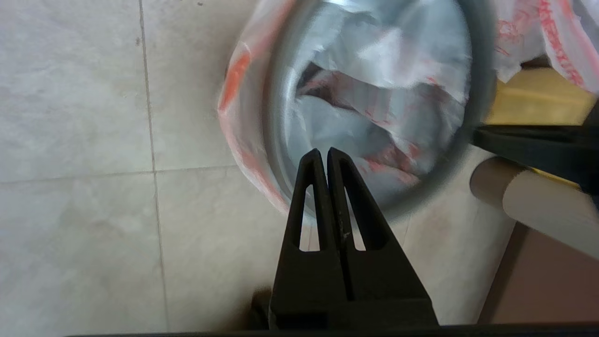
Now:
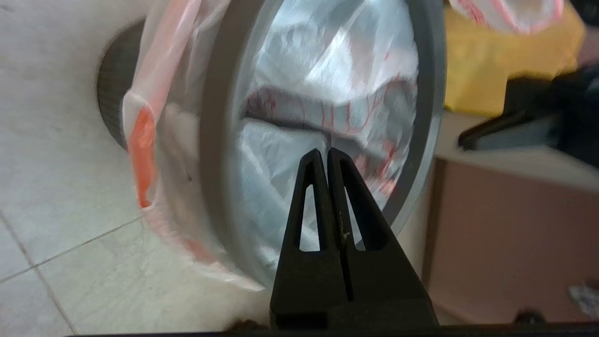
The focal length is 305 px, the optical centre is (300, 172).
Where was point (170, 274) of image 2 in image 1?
[232, 220]
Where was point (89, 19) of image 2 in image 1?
[241, 19]
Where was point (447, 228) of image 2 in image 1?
[511, 306]
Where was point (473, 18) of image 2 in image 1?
[570, 79]
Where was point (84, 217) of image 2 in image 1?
[193, 151]
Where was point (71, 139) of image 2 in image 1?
[204, 94]
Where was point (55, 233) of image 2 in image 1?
[173, 154]
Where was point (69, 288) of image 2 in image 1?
[167, 197]
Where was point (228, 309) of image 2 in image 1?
[265, 274]
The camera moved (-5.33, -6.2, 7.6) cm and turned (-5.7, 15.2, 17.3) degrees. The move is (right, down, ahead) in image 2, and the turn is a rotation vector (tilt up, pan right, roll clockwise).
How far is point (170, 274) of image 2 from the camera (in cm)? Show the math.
Same point in image 1: (232, 220)
Lens distortion: small
Corrected for the turn = (232, 220) rotated by (5.7, -15.2, -17.3) degrees = (157, 225)
Parallax in y = 225 - 274 = -49 px
Pixels from centre = 225 - 172 = 53 px
Depth = (focal length · move down - pixels from centre · move ahead) / parallax = (305 · (-6.2) - 53 · 7.6) / (-49) = (-1891 - 402.8) / (-49) = -2293.8 / (-49) = 46.8 cm
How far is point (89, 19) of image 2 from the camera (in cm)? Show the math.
Same point in image 1: (241, 19)
Lens distortion: small
Corrected for the turn = (241, 19) rotated by (5.7, -15.2, -17.3) degrees = (87, 1)
Parallax in y = 1 - 19 = -18 px
Pixels from centre = 1 - 172 = -171 px
Depth = (focal length · move down - pixels from centre · move ahead) / parallax = (305 · (-6.2) - (-171) · 7.6) / (-18) = (-1891 - (-1299.6)) / (-18) = -591.4 / (-18) = 32.9 cm
